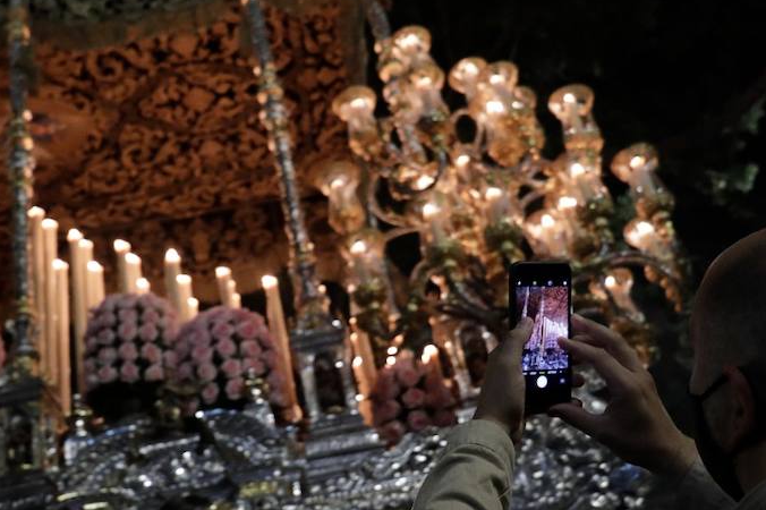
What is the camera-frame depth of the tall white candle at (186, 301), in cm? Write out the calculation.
Edge pixels: (184, 273), (187, 321)
Actual size across the line of sight ~ 25.9 cm
Apparent size = sqrt((187 - 184)**2 + (321 - 273)**2) = 48 px
Focal length ~ 1100 px
Depth = focal length * actual size / apparent size = 1100 * 25.9 / 48 = 593.5 cm
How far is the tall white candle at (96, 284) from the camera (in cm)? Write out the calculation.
Edge pixels: (92, 259), (94, 309)
Actual size across the line of sight ~ 28.4 cm
Apparent size = sqrt((94 - 92)**2 + (309 - 259)**2) = 50 px
Depth = focal length * actual size / apparent size = 1100 * 28.4 / 50 = 624.8 cm
